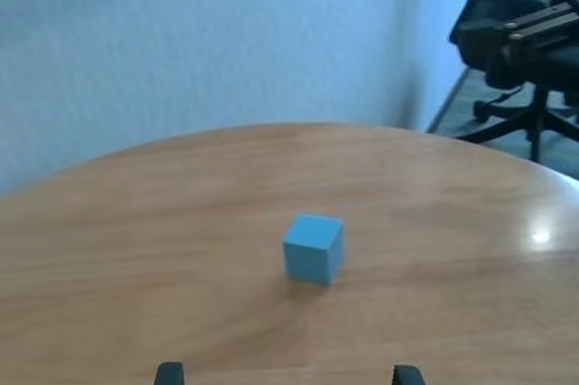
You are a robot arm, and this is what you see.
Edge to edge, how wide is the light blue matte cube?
~4.0 cm
